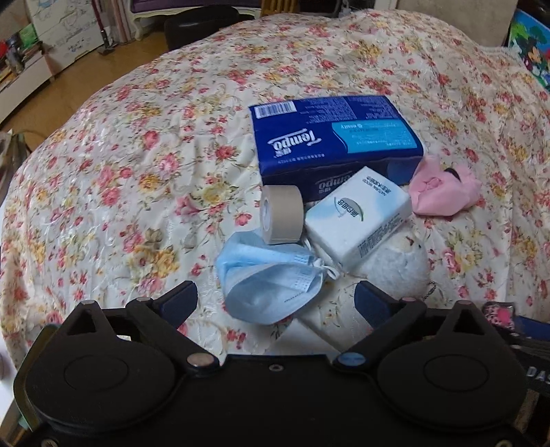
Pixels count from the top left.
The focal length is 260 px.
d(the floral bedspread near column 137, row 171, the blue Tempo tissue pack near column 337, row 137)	21.5cm
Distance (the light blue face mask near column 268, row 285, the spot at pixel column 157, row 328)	10.7cm
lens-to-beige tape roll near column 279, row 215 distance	18.7cm
